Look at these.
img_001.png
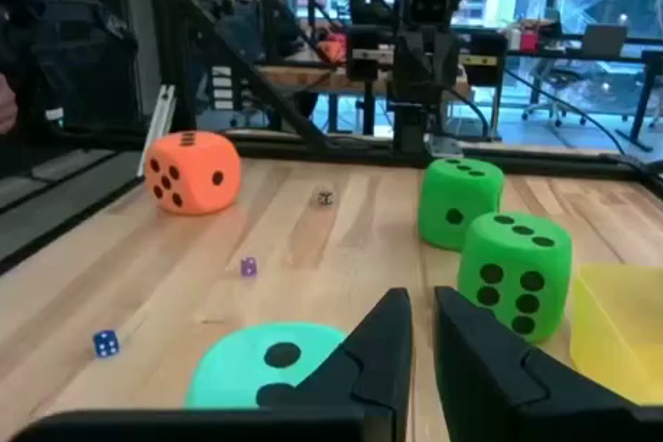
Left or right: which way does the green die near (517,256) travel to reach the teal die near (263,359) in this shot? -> left
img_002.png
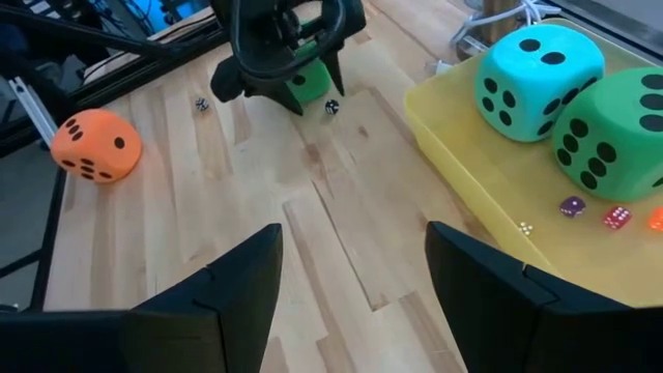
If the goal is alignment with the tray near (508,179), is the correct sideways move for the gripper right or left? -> right
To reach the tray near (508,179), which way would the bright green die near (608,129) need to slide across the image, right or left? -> left
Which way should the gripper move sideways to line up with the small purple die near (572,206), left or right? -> right
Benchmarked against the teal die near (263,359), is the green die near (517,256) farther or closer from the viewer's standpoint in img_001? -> farther
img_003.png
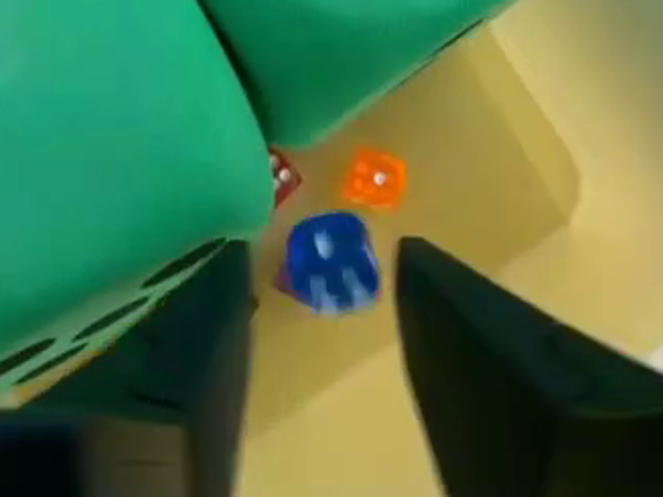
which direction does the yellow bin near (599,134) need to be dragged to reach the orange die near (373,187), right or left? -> left
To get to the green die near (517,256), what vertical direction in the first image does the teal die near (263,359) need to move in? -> up
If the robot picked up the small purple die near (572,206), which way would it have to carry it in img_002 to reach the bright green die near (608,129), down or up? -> up
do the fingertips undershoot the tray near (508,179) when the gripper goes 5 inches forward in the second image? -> yep
